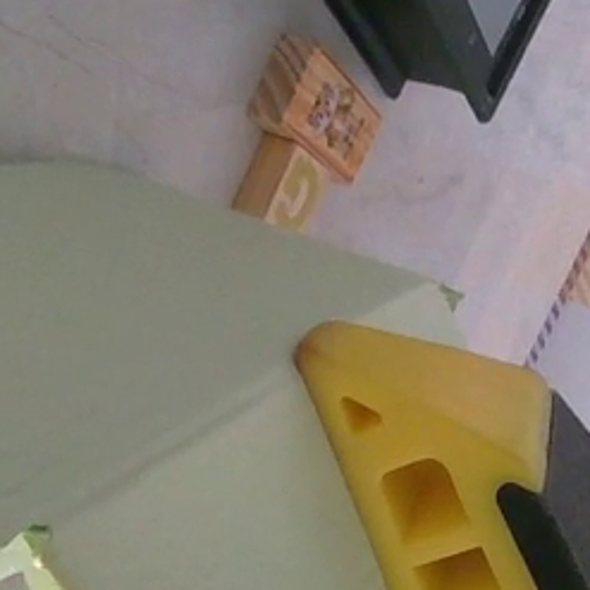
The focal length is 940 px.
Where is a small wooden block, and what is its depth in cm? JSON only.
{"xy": [304, 101], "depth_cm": 30.5}
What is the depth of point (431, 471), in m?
0.132
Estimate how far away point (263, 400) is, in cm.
12.7
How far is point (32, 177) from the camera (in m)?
0.229
